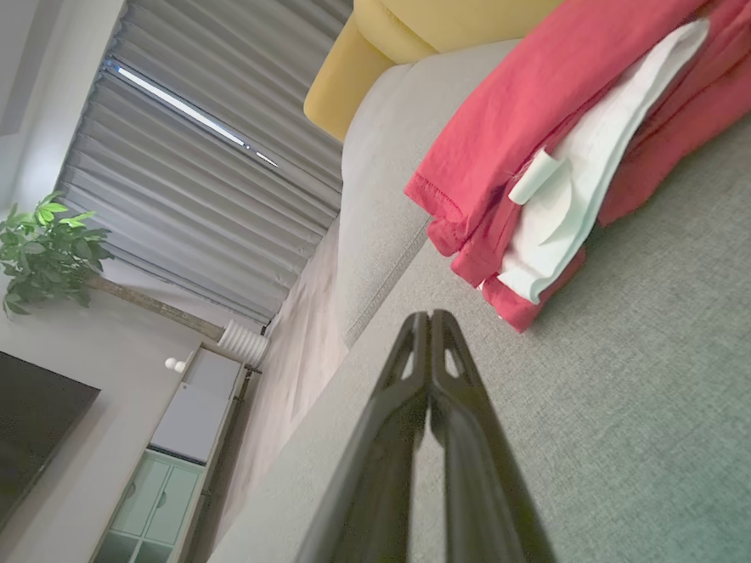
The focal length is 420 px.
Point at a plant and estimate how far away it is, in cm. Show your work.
Position in the image: (48, 251)
Opposite edges: (37, 203), (56, 298)
Size in the image = √((56 - 37)² + (298 - 203)²) = 97 px
Physical size ≈ 67.7 cm
Depth = focal length × physical size / size in the image = 420 × 67.7 / 97 = 293.1 cm
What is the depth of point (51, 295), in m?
2.85
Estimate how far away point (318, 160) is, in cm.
358.8
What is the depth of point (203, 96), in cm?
325.2
